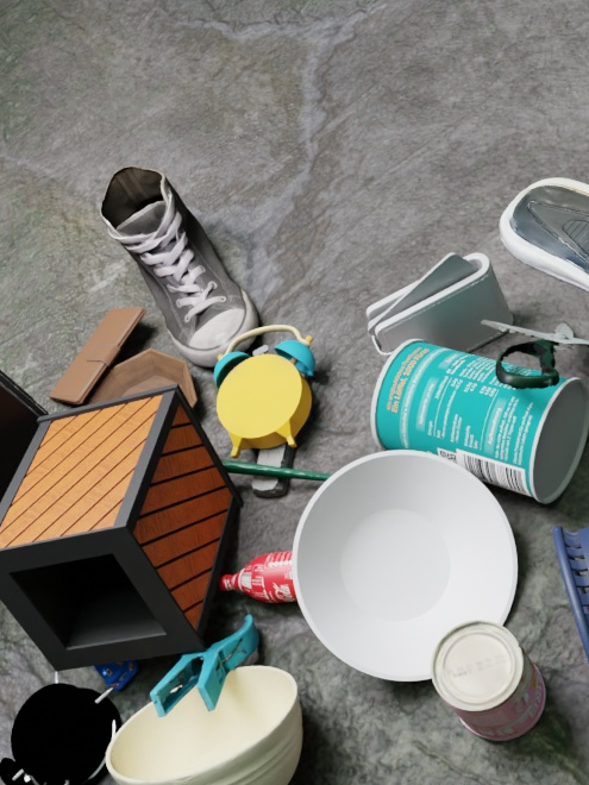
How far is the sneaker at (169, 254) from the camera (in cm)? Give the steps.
Edges: (113, 175), (228, 344)
Real span parallel to the image plane ≈ 20.6 cm
Apparent span = √((228 − 113)² + (344 − 175)²) = 204 px
Focal length ≈ 1090 px
Distance = focal length × real span ÷ apparent span = 1090 × 20.6 ÷ 204 = 110.1 cm
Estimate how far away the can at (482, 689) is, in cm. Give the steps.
Edges: (451, 632), (526, 732)
Real span parallel to the image plane ≈ 8.9 cm
Apparent span = √((526 − 451)² + (732 − 632)²) = 125 px
Distance = focal length × real span ÷ apparent span = 1090 × 8.9 ÷ 125 = 77.6 cm
